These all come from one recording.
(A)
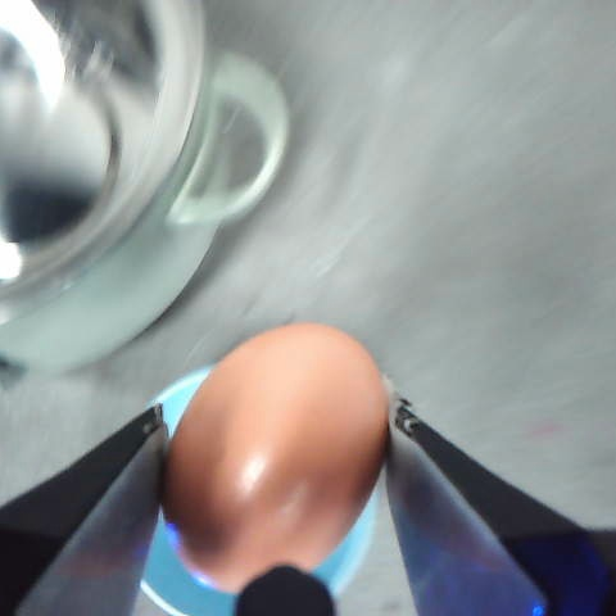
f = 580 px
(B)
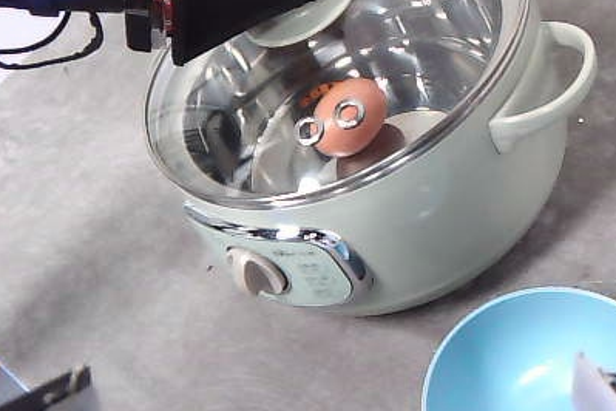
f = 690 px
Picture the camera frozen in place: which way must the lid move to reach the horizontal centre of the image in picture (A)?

right

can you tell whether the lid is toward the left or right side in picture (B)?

right

